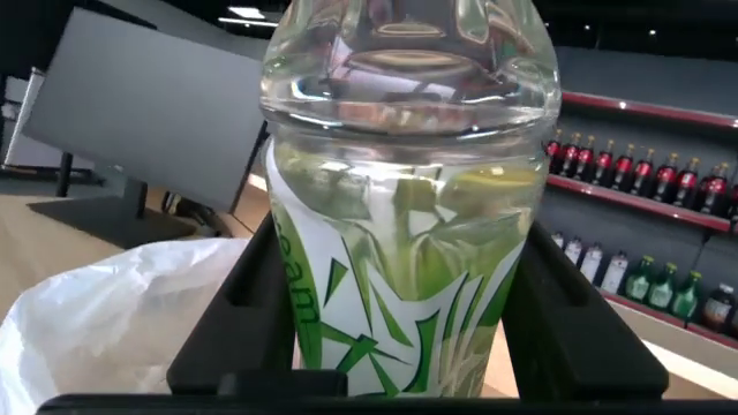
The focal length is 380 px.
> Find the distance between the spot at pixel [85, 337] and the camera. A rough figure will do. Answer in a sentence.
Along the camera's viewing axis, the spot at pixel [85, 337] is 30 cm out.
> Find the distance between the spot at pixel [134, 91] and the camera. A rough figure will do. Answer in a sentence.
Along the camera's viewing axis, the spot at pixel [134, 91] is 74 cm out.
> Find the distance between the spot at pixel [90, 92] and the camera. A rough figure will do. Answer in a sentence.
Along the camera's viewing axis, the spot at pixel [90, 92] is 74 cm out.
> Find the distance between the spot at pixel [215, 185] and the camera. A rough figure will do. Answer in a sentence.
Along the camera's viewing axis, the spot at pixel [215, 185] is 69 cm out.
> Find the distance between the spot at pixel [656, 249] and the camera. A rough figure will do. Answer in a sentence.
Along the camera's viewing axis, the spot at pixel [656, 249] is 173 cm out.
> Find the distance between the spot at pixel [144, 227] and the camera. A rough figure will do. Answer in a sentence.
Along the camera's viewing axis, the spot at pixel [144, 227] is 76 cm out.
